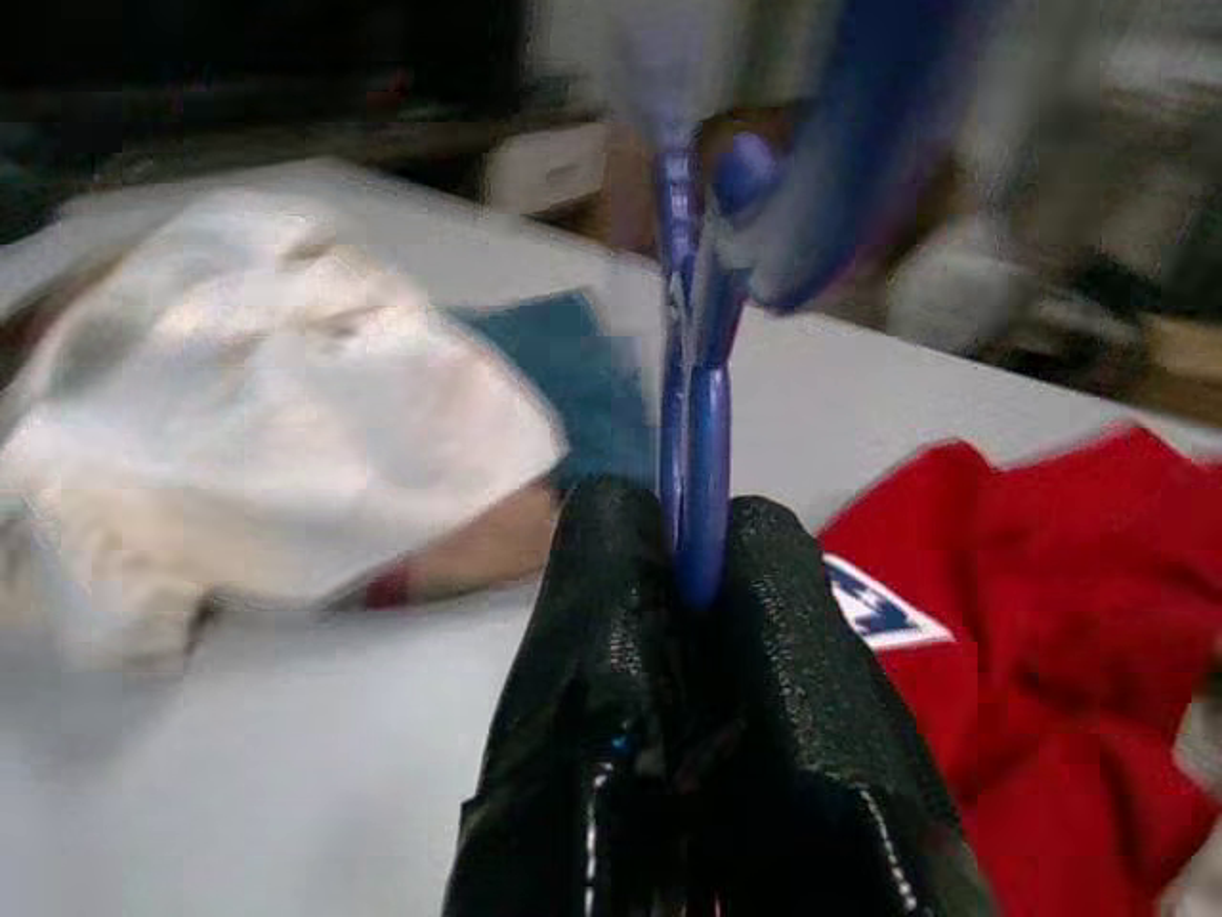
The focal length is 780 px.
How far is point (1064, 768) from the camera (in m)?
0.278
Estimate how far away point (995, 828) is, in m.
0.259
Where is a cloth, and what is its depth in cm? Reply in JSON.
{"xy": [252, 415], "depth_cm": 31.5}
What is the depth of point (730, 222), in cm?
6.5
